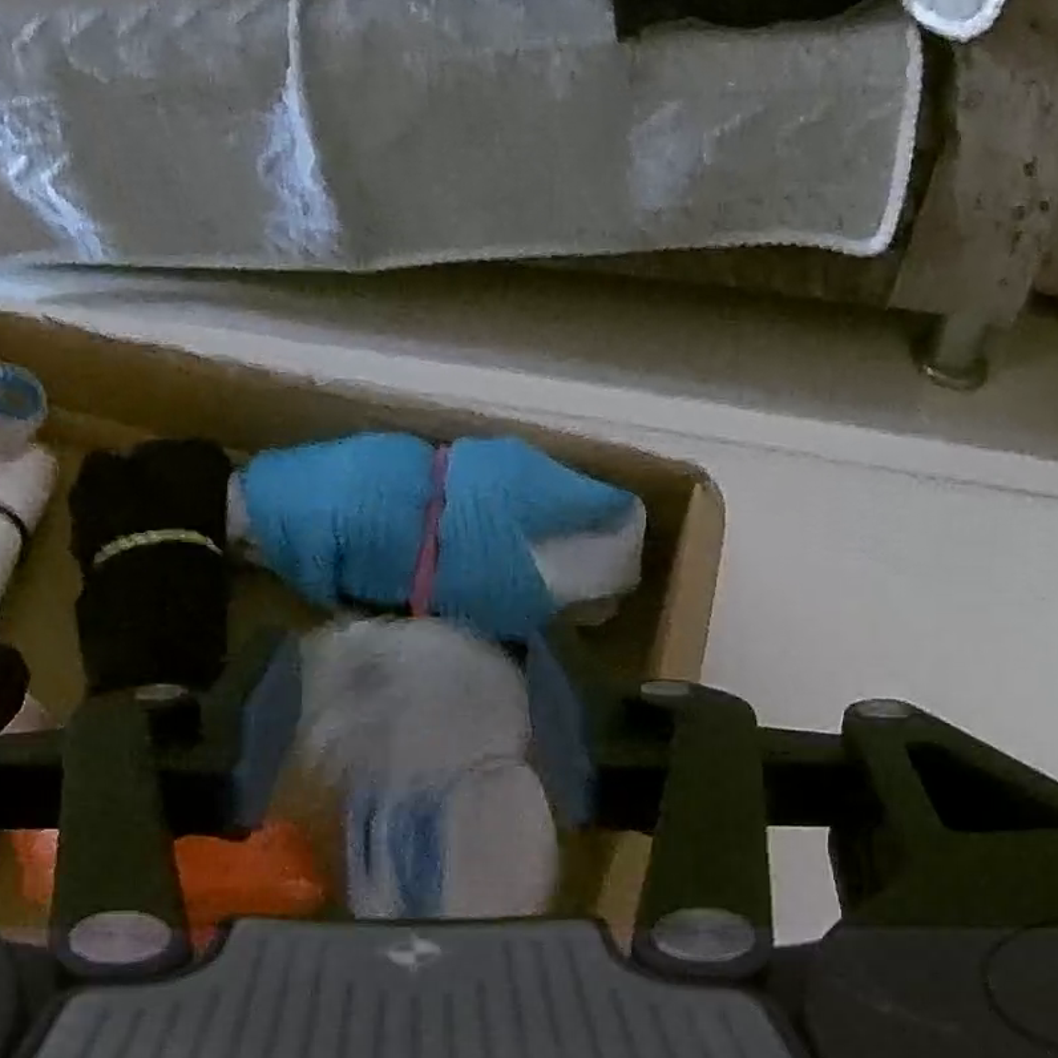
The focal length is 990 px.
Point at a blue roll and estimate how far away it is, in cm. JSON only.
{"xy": [420, 524], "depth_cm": 21.3}
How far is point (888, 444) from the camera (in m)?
0.291
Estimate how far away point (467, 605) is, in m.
0.212
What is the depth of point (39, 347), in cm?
27.8
